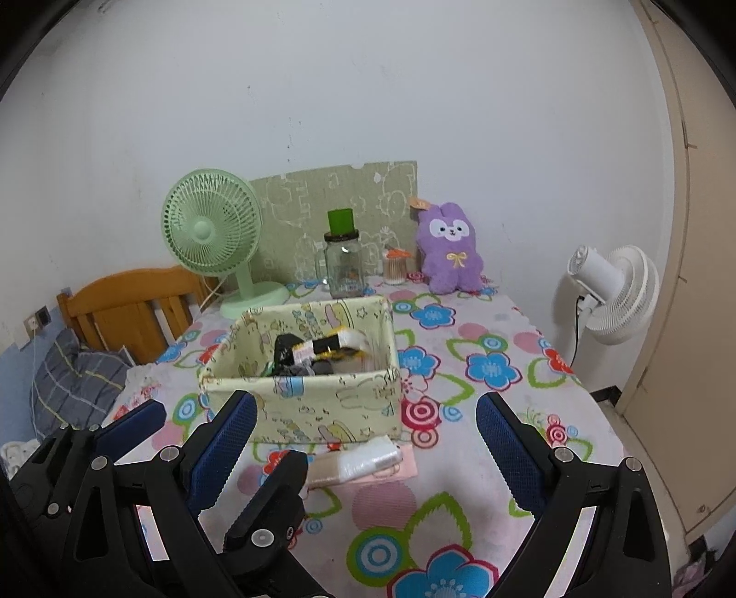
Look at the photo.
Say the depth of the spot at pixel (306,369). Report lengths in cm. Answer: ~26.6 cm
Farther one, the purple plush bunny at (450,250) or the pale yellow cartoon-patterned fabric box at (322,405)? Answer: The purple plush bunny
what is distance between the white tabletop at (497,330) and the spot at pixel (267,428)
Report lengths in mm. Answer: ~373 mm
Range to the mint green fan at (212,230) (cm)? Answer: ~43.4 cm
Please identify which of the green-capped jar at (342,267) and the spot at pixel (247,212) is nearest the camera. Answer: The spot at pixel (247,212)
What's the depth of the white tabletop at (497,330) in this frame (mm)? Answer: ~433 mm
